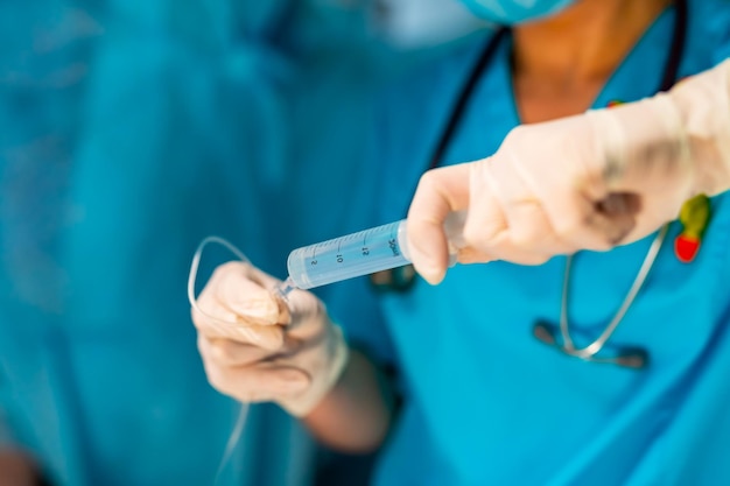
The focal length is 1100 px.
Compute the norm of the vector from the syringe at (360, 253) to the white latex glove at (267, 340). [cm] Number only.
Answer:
7.8
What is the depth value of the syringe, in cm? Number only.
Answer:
61.1
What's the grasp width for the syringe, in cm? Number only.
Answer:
2.3
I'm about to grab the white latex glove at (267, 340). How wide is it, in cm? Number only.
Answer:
9.6
